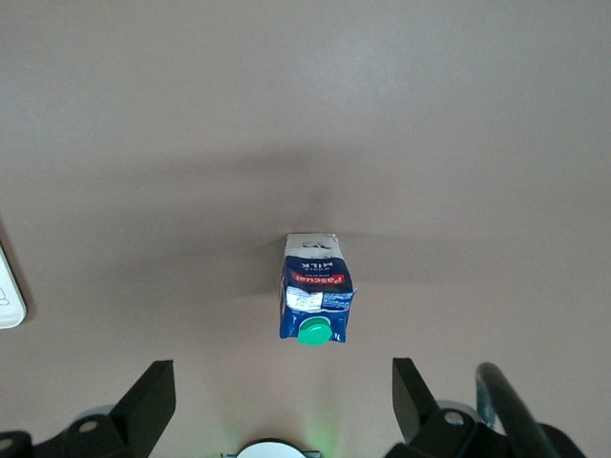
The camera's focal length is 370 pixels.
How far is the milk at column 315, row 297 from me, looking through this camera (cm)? Around 36 cm
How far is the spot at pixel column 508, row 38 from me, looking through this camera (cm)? Around 47 cm
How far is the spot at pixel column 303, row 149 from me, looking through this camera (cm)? Around 52 cm
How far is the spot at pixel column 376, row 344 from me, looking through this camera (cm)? Around 62 cm
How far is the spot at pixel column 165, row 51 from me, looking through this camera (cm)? Around 48 cm
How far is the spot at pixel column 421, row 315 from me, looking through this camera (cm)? Around 60 cm
